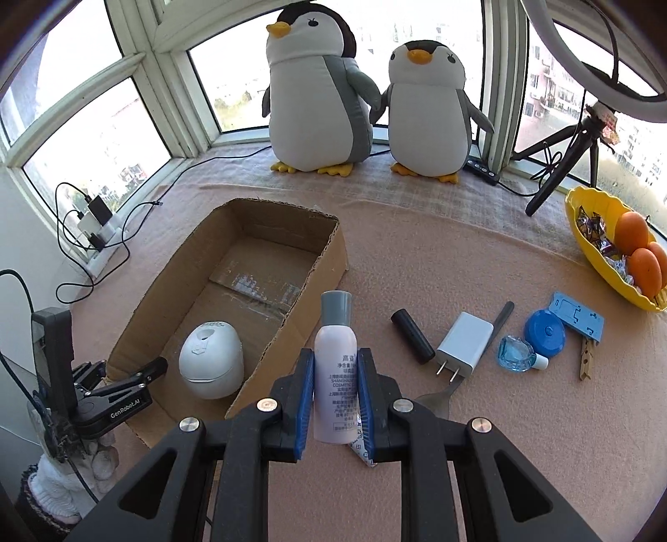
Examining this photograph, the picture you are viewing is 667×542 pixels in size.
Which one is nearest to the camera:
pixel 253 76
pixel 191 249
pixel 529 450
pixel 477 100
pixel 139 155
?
pixel 529 450

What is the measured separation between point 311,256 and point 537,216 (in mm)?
332

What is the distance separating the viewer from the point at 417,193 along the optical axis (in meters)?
0.33

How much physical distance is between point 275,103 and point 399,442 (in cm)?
44.1

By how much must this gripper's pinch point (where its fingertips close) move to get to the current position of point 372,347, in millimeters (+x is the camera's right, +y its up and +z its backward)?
(33, -16, -98)

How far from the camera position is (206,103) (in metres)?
0.48

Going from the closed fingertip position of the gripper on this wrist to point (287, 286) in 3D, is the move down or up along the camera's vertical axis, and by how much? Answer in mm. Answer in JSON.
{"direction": "up", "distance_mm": 40}

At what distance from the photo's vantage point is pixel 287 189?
1.255 ft

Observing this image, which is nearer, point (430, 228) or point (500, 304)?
point (500, 304)

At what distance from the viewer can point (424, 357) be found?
0.657 feet

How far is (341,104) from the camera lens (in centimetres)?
30.0

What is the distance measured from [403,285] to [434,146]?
209 millimetres

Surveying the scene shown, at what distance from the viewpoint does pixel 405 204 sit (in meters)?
0.32

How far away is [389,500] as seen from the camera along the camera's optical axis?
151 millimetres

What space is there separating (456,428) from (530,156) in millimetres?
488

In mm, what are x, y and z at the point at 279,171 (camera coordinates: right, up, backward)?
(-100, 214, -423)

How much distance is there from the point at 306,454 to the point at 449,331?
160 millimetres

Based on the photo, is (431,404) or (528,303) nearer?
(431,404)

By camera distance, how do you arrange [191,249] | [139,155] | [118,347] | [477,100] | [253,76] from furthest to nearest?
[139,155]
[253,76]
[477,100]
[191,249]
[118,347]

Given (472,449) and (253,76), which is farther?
(253,76)

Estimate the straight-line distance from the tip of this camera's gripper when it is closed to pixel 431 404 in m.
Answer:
0.11

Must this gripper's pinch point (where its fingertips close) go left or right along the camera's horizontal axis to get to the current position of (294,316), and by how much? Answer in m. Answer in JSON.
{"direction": "left", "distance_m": 0.031}

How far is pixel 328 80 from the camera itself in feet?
0.89

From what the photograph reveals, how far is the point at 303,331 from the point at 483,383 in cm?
16.8

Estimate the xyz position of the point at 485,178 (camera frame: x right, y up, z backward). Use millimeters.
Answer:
(241, 178, -332)

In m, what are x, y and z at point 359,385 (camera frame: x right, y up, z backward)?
(0.010, -0.038, -0.098)

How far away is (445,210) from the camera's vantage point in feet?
1.01
